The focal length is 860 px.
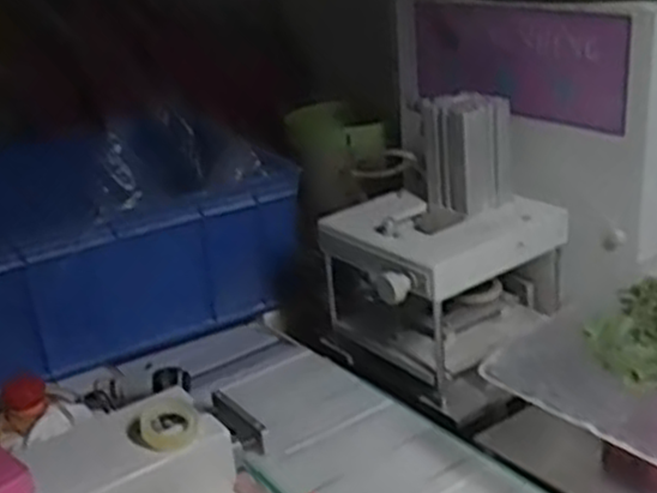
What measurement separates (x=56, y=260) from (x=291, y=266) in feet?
0.736

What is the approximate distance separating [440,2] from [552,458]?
13.70 inches

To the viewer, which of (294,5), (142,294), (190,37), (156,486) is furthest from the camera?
(190,37)

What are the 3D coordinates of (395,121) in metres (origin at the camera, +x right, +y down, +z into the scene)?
(0.061, -0.114, 0.799)

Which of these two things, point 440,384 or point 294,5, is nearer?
point 440,384

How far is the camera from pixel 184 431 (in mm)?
524

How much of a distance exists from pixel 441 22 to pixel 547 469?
345 millimetres

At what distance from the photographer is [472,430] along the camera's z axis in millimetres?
581

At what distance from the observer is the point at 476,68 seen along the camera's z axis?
65.1cm

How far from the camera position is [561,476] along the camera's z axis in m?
0.539

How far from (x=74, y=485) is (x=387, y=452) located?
0.643ft

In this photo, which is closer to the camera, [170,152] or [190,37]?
[170,152]

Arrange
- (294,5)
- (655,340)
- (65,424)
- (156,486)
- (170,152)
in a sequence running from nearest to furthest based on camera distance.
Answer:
(655,340) → (156,486) → (65,424) → (170,152) → (294,5)

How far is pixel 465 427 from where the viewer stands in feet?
1.914

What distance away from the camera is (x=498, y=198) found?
64.1 centimetres

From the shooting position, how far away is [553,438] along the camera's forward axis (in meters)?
0.568

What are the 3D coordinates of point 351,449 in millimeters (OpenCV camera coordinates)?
(15, 132, 560)

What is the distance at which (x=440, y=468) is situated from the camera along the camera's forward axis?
1.752 feet

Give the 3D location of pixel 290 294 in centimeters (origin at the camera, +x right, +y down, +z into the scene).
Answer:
(-3.5, 4.5, 80.7)

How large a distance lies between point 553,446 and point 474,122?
0.730 feet

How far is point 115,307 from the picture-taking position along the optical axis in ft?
2.281

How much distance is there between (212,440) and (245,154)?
294 mm

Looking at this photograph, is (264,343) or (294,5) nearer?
(264,343)
